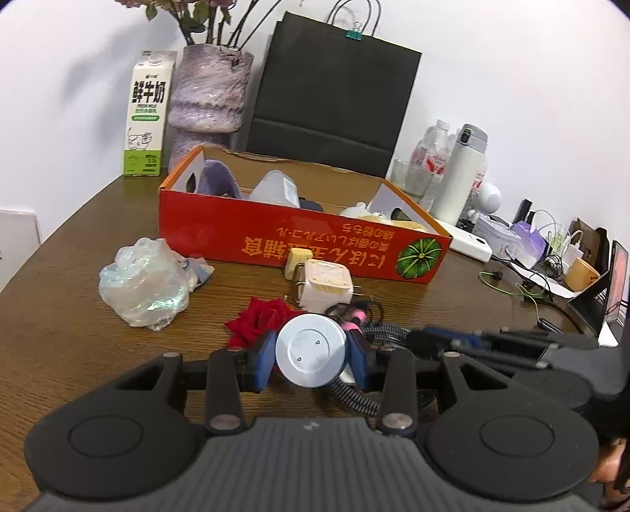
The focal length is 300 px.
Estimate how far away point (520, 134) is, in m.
0.618
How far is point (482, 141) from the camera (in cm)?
46.8
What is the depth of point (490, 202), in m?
0.639
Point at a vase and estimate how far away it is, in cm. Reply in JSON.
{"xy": [213, 75], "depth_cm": 37.0}
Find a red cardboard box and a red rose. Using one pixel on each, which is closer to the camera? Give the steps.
Red cardboard box: pixel (211, 226), depth ≈ 26.7 cm
Red rose: pixel (261, 315), depth ≈ 21.1 cm
Comparison: 21.1 < 26.7
Closer to the camera: red rose
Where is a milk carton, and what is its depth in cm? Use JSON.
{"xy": [152, 75], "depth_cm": 36.5}
